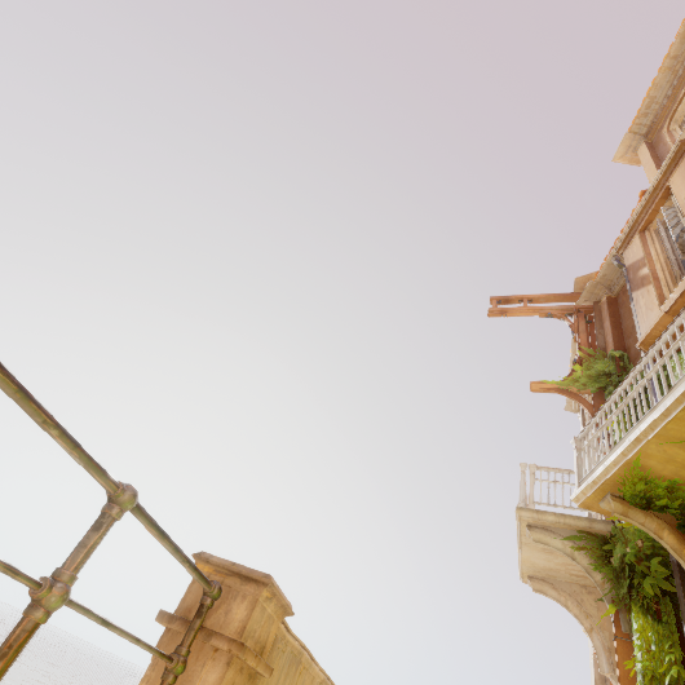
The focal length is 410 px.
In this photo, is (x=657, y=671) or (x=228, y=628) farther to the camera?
(x=657, y=671)

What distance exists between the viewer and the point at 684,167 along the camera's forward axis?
9.10 meters

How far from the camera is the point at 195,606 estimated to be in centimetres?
238

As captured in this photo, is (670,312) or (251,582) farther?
(670,312)

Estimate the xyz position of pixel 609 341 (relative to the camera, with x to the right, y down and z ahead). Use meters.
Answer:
(7.15, 0.02, 10.95)

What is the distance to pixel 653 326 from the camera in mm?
8180

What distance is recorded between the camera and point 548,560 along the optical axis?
9.13 meters

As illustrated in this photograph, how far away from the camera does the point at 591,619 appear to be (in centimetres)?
883

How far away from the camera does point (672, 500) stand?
5.39 metres

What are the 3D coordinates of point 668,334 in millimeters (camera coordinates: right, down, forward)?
(4181, -92, 5231)

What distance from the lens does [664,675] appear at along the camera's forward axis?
18.1 ft

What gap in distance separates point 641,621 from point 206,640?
23.5 feet

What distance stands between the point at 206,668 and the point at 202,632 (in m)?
0.17

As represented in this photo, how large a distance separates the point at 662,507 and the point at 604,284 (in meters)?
8.74

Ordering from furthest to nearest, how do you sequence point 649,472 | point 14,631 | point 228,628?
point 649,472 → point 228,628 → point 14,631

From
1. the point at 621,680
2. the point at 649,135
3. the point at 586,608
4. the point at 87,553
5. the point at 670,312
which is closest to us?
the point at 87,553

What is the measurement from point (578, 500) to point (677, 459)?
1.71m

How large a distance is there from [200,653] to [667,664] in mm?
6840

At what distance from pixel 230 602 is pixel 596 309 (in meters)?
13.4

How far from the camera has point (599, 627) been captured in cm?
867

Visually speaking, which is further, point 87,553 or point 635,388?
point 635,388

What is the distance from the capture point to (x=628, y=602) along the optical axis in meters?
6.83

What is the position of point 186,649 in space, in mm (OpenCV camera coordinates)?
(-796, 1579, 2075)
